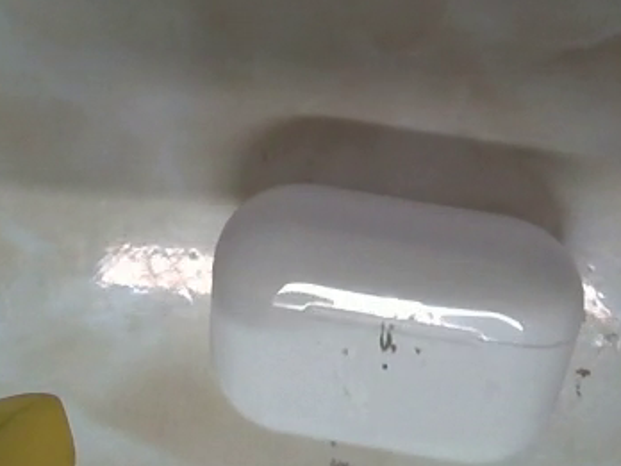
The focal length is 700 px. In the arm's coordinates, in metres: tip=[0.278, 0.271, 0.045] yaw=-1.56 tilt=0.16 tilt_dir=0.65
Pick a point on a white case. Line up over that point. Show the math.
White case: at (393, 322)
Spot straight below the gripper: (412, 357)
Offset right in the image ≈ -0.003 m
Offset up in the image ≈ 0.006 m
Image right, in the arm's axes = (cos(yaw), sin(yaw)) = (cos(-1.56), sin(-1.56)) = (0.011, -1.000)
Image up, in the arm's axes = (-sin(yaw), cos(yaw)) = (1.000, 0.011)
Move = offset right × image right + offset up × image up = -0.003 × (0.011, -1.000) + 0.006 × (1.000, 0.011) = (0.006, 0.003) m
New position = tip + move = (0.278, 0.271) + (0.006, 0.003) = (0.284, 0.274) m
Distance to move = √(0.006² + 0.003²) = 0.007 m
Lined up before the move (within 0.02 m)? 0.007 < 0.02, so yes
